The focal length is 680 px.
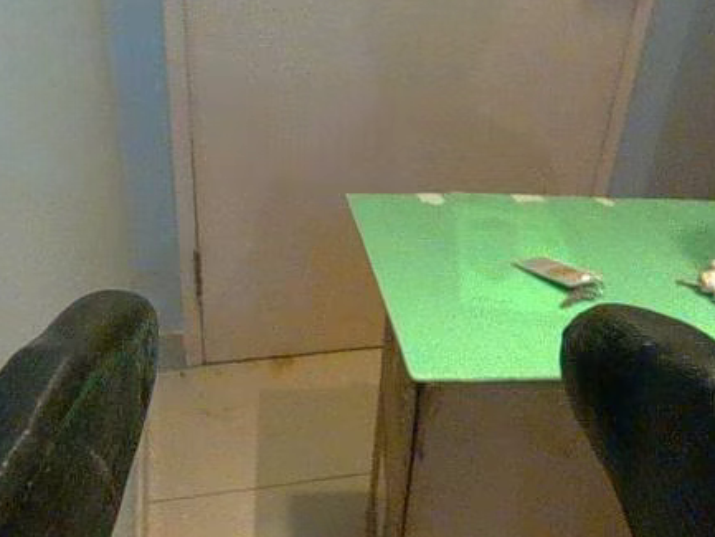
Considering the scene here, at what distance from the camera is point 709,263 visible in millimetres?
767

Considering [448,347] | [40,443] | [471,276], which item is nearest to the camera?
[40,443]

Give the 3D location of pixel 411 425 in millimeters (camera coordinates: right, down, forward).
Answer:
(49, 143, 618)

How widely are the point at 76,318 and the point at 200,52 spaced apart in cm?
115.4

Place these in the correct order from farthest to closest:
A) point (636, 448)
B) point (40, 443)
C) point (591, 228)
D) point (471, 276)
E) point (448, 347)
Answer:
1. point (591, 228)
2. point (471, 276)
3. point (448, 347)
4. point (636, 448)
5. point (40, 443)

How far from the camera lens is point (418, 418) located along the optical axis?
0.610m

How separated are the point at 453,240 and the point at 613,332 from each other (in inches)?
26.40

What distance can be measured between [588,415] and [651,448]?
15 mm

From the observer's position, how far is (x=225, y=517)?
3.324 feet

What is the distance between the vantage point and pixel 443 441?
0.620 m

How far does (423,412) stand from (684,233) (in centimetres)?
46.0

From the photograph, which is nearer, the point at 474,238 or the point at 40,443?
the point at 40,443

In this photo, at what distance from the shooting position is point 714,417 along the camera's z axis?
72 millimetres

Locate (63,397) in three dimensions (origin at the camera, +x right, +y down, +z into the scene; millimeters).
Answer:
(-31, 14, 69)

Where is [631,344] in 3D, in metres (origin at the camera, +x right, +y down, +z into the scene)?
(0.035, 0.010, 0.088)

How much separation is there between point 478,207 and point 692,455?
81.7cm

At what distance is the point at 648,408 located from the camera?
0.083m

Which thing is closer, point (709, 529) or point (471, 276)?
point (709, 529)

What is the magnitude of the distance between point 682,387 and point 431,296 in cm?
54.3

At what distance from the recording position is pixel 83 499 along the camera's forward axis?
7.1 cm

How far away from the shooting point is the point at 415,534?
0.678 metres

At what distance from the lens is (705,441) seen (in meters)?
0.073
